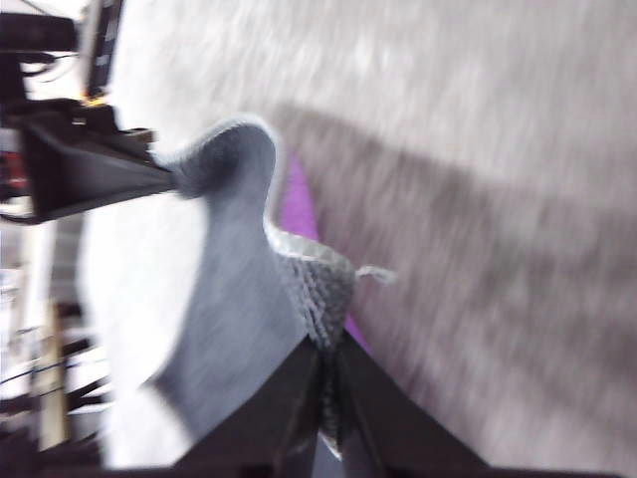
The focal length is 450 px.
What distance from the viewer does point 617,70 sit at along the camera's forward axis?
11.4 centimetres

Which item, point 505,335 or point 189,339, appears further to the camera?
point 189,339

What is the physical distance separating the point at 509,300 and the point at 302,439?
77 millimetres

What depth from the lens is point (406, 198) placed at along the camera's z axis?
0.17m

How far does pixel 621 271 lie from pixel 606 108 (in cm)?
4.2

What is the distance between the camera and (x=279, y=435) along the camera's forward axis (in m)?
0.07

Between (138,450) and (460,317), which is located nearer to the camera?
(460,317)

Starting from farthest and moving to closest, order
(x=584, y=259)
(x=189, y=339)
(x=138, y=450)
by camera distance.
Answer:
(x=138, y=450)
(x=189, y=339)
(x=584, y=259)

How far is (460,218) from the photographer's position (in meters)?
0.15

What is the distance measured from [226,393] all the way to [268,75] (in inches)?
7.69

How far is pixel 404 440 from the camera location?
0.07 meters

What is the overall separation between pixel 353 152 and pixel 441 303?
8.1 cm

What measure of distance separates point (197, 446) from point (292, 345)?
150 millimetres

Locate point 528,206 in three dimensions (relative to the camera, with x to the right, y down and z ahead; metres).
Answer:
(0.058, -0.009, 0.130)

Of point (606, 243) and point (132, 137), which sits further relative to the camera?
point (132, 137)

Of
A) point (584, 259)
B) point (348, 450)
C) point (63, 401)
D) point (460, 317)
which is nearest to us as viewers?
point (348, 450)

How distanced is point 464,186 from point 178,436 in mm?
294

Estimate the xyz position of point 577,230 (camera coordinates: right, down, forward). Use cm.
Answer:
(6.5, -0.2, 11.8)

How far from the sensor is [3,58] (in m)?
0.26

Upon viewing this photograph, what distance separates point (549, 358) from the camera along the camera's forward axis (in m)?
0.12

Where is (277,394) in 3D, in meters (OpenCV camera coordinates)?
(-0.010, 0.031, 0.088)

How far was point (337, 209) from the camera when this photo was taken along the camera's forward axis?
0.667 ft

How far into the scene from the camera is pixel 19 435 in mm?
492
